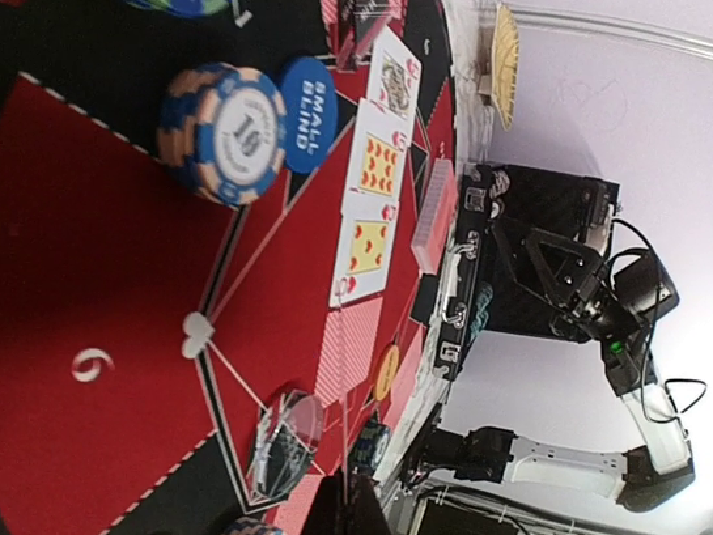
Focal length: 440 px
shallower of the spot at pixel 255,302 and the spot at pixel 94,396: the spot at pixel 94,396
the spot at pixel 100,470 compared to the spot at pixel 695,505, nearer: the spot at pixel 100,470
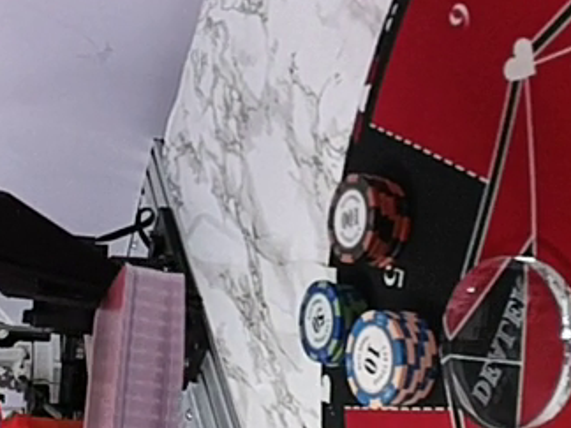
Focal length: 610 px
shallower of the spot at pixel 129,425 and the spot at pixel 124,13: the spot at pixel 129,425
the spot at pixel 284,247 compared to the spot at pixel 0,280, nearer: the spot at pixel 0,280
